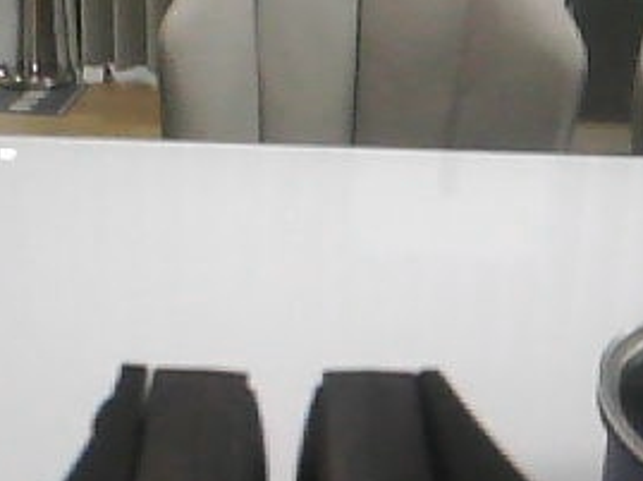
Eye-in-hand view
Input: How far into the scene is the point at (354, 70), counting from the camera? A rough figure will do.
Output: The point at (354, 70) has a depth from the camera of 55in.
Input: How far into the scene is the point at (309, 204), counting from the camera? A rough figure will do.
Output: The point at (309, 204) has a depth from the camera of 32in.
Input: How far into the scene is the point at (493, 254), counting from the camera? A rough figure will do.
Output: The point at (493, 254) has a depth from the camera of 29in.
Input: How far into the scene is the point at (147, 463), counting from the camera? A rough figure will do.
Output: The point at (147, 463) has a depth from the camera of 4in.
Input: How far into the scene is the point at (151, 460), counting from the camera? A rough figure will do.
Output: The point at (151, 460) has a depth from the camera of 4in.
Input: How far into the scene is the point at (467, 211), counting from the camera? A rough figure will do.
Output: The point at (467, 211) has a depth from the camera of 32in.
